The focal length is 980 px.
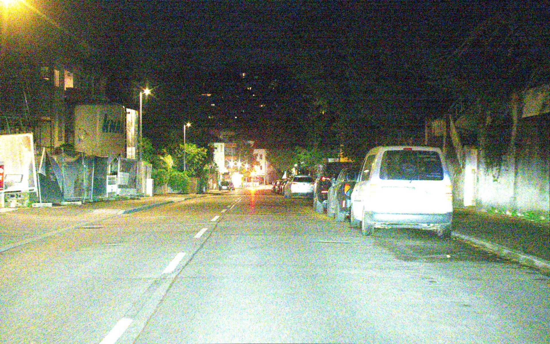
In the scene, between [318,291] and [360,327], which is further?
[318,291]

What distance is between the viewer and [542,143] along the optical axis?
874 inches

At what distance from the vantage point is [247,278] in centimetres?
1192

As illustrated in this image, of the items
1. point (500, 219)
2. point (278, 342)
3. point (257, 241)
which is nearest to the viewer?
point (278, 342)

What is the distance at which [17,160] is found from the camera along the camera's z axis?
100 feet

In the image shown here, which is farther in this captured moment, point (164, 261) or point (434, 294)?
point (164, 261)

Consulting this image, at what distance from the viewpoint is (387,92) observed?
36983mm

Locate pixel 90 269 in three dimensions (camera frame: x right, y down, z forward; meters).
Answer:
(-2.40, 1.31, 12.91)

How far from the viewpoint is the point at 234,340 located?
310 inches

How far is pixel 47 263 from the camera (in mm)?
13703

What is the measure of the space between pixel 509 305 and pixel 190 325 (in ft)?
11.3

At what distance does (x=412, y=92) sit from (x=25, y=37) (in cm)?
2431

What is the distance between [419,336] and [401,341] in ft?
0.92

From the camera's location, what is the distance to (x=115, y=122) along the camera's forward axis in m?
48.8

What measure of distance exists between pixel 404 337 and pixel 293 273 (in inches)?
177

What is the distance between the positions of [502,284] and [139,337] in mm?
5249

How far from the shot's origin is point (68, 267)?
13302 mm

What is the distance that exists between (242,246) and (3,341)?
325 inches

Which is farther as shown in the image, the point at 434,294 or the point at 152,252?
the point at 152,252

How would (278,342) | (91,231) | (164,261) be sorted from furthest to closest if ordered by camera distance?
(91,231), (164,261), (278,342)

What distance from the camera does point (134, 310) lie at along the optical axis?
31.6ft

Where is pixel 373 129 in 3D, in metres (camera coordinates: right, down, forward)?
(4.96, -1.91, 48.35)

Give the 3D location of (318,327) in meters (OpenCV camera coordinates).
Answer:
(0.39, 1.37, 8.54)
